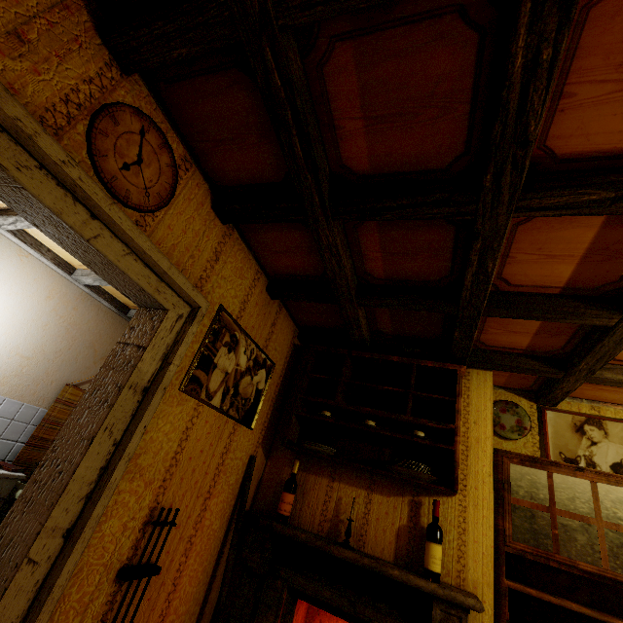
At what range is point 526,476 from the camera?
7.84ft

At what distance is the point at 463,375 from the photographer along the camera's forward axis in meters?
2.68

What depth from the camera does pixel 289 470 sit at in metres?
2.78

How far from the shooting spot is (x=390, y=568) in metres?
2.07

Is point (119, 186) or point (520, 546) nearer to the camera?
point (119, 186)

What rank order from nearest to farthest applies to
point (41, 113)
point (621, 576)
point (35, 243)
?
point (41, 113) < point (621, 576) < point (35, 243)

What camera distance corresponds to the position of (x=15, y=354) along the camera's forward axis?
3229 mm

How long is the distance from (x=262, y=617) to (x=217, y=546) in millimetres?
583

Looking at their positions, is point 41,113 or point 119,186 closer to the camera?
point 41,113

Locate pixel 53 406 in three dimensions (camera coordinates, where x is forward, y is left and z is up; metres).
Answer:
(3.57, 2.96, -1.09)

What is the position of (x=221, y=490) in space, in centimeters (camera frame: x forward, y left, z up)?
(227, 66, -130)

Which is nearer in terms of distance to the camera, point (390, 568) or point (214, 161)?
point (214, 161)

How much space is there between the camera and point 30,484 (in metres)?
1.32

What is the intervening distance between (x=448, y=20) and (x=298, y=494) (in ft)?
10.0

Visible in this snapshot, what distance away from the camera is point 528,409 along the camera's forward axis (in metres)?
3.03

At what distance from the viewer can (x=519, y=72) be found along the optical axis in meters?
0.98

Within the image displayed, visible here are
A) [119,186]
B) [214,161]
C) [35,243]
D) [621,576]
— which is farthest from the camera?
[35,243]

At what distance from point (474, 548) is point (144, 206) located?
2.97m

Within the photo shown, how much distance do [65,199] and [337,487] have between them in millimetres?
2636

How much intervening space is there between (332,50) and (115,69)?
3.01 feet

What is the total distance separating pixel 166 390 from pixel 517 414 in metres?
3.13

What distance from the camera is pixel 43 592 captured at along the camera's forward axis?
1.21 metres

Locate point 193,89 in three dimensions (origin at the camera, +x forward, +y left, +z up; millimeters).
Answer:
(1438, 546, 1027)
